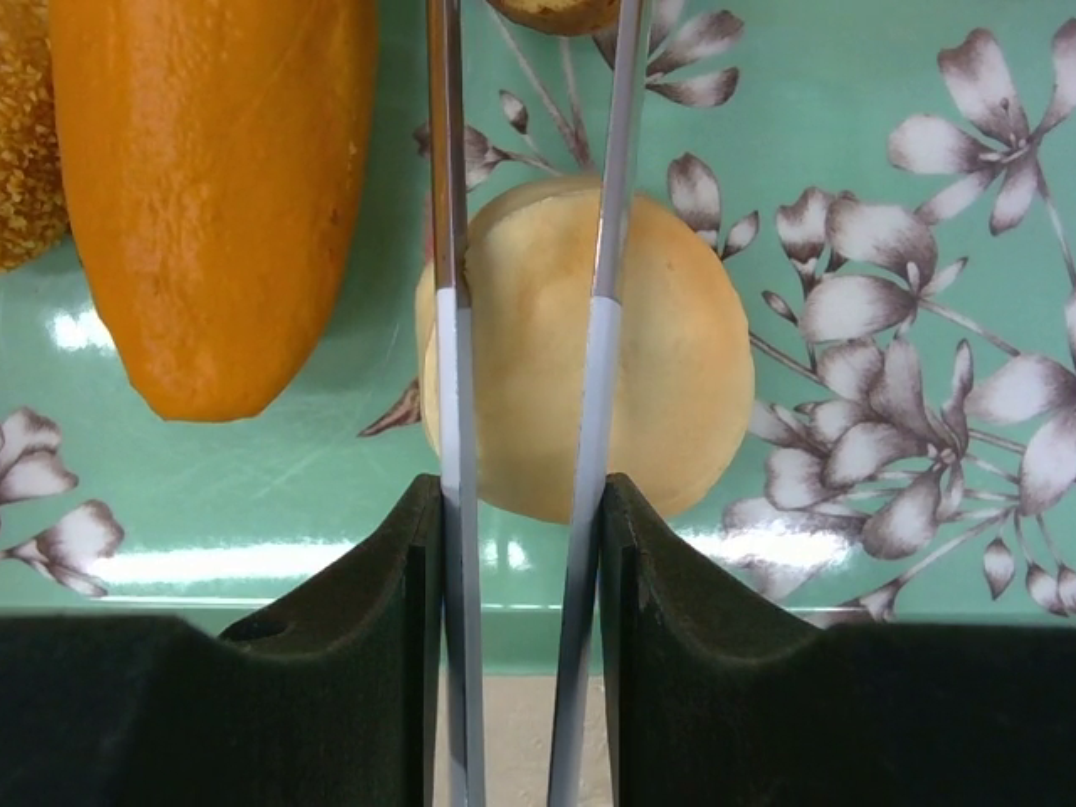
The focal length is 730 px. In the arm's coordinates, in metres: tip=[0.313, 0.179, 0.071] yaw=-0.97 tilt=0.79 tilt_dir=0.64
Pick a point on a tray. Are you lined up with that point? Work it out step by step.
Tray: at (977, 478)
Going straight down, the gripper lands at: (526, 485)
Gap right in the image ≈ 0.125 m
Gap up in the image ≈ -0.008 m
Image right, in the arm's axes = (cos(yaw), sin(yaw)) = (cos(-0.97), sin(-0.97)) = (0.565, -0.825)
Image up, in the arm's axes = (-sin(yaw), cos(yaw)) = (0.825, 0.565)
Move = gap right * image right + gap up * image up = 0.125 * (0.565, -0.825) + (-0.008) * (0.825, 0.565) = (0.064, -0.108) m
Target = tip + move = (0.313, 0.179) + (0.064, -0.108) = (0.377, 0.071) m
Length of the move = sqrt(0.064^2 + (-0.108)^2) = 0.126 m
Lined up (within 0.02 m)? 0.126 >= 0.02, so no
